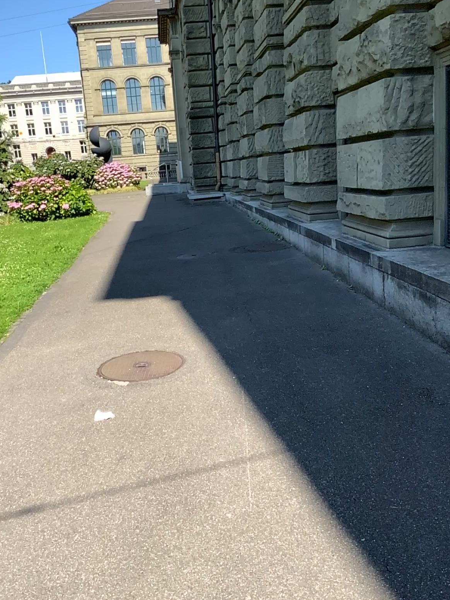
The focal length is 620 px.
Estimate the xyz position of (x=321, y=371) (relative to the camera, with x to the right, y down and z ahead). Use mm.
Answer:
(652, 486, 4217)

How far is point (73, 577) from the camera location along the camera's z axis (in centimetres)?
233

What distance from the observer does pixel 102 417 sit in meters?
3.80

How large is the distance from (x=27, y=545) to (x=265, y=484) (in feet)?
3.55

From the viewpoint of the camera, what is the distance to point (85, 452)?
3.35 m

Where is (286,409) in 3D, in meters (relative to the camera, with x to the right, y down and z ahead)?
(0.36, 0.65, 3.69)

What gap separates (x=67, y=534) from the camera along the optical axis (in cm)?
261

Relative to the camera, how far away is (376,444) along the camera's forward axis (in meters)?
3.14

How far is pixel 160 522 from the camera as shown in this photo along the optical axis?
2648mm

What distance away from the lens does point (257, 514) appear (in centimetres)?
265

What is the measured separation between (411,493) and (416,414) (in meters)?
0.82

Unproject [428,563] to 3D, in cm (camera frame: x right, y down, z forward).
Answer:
(73, 94, 222)

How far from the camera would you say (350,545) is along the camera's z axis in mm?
2360

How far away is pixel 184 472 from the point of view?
10.0 feet
